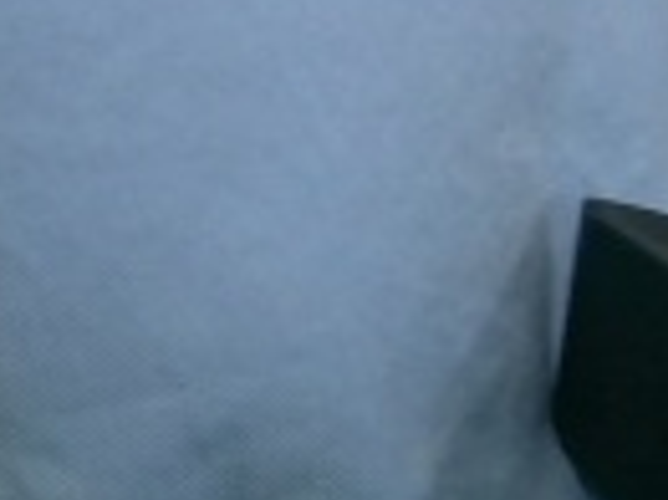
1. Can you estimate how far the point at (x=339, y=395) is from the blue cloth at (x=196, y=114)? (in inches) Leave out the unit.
0.9
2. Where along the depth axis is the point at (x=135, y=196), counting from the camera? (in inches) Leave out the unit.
2.9
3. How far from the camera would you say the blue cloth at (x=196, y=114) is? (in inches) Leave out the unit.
3.0
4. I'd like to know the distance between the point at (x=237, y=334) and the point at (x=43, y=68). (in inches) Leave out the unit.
0.9
